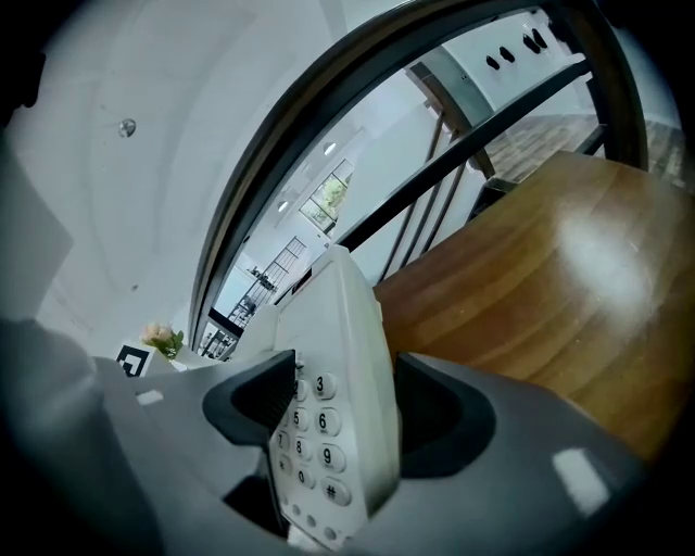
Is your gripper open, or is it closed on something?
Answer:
It is closed on an object held between its jaws.
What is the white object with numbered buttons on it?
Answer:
A telephone handset
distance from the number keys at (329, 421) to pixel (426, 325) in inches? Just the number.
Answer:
6.5
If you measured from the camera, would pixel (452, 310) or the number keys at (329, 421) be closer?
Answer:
number keys at (329, 421)
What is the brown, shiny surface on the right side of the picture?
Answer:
It is a wooden tabletop.
